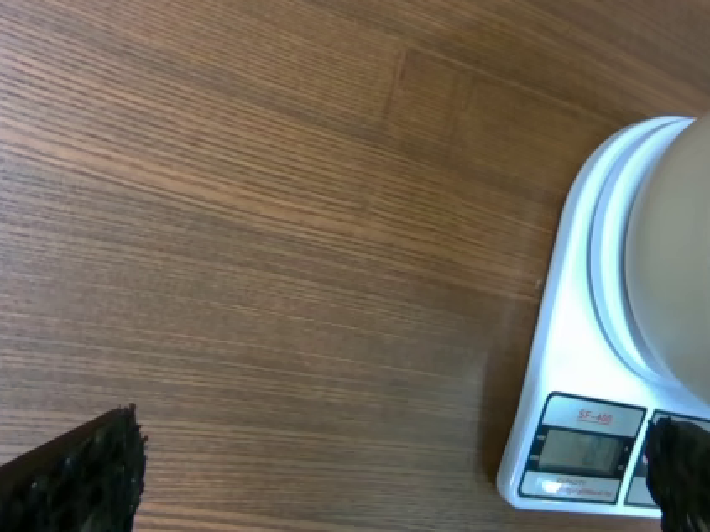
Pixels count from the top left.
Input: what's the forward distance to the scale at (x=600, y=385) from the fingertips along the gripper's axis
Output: approx. 144 mm
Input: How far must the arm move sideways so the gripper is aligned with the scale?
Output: right: 96 mm
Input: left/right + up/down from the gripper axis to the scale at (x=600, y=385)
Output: right: 96 mm; down: 107 mm
